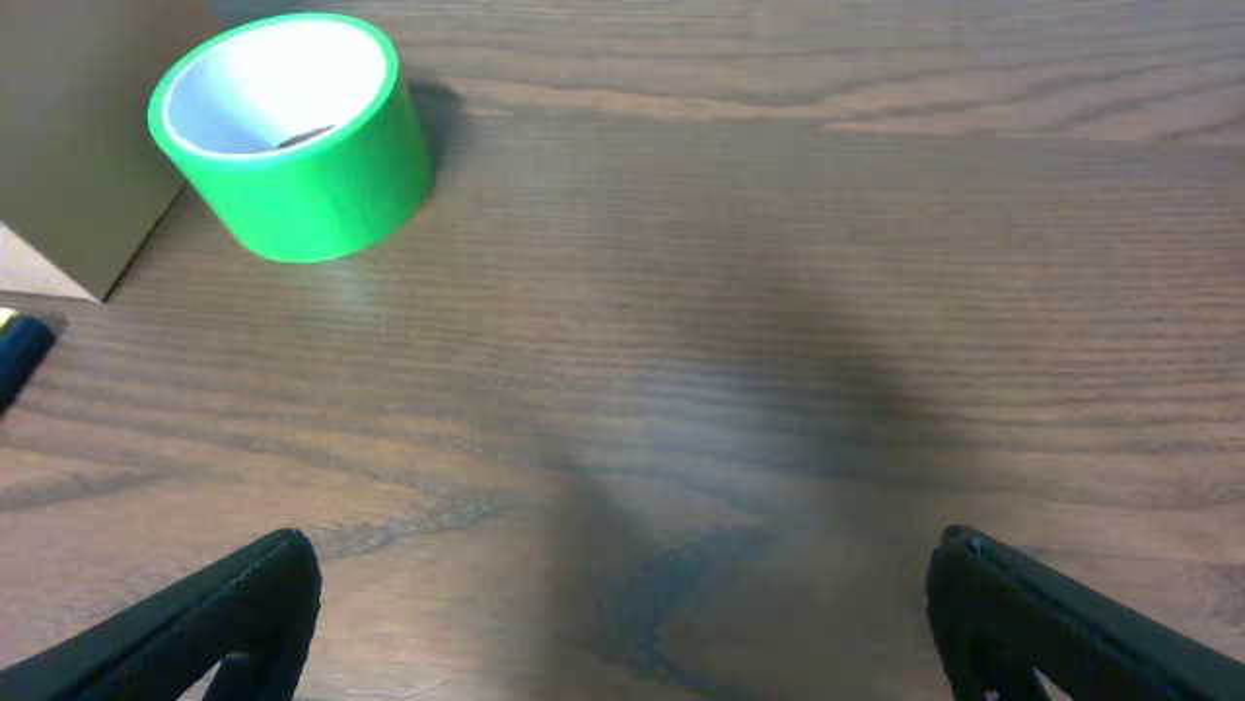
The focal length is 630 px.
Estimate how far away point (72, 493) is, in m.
0.198
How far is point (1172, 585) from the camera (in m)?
0.178
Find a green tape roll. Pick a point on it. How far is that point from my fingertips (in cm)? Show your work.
Where the fingertips would meet: pixel (615, 579), depth ≈ 9.5 cm
Green tape roll: pixel (283, 123), depth ≈ 26.9 cm
Forward = object depth − fingertip depth = 26.9 − 9.5 = 17.4 cm
Right of the fingertips ≈ -14.3 cm
Down from the fingertips ≈ -13.1 cm
Straight-line distance = √(forward² + right² + down²) = √(17.4² + (-14.3)² + (-13.1)²) = 26.1 cm
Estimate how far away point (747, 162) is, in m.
0.269
